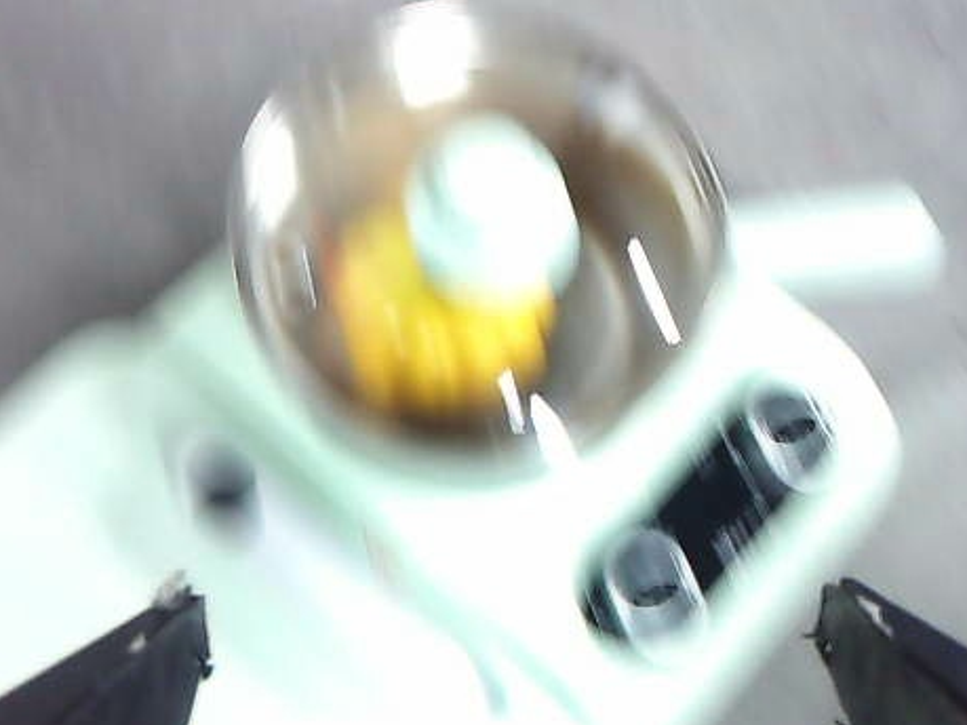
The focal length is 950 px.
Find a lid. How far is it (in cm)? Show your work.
Position in the image: (481, 218)
Edge pixels: (407, 215), (570, 201)
Size in the image = √((570 − 407)² + (215 − 201)²) = 164 px
Real size ≈ 4.9 cm
Depth = focal length × real size ÷ size in the image = 950 × 4.9 ÷ 164 = 28.4 cm
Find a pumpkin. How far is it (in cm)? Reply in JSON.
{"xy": [426, 331], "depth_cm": 30.4}
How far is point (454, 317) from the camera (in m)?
0.304
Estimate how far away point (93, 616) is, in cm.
31.9
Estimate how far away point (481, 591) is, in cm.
36.4
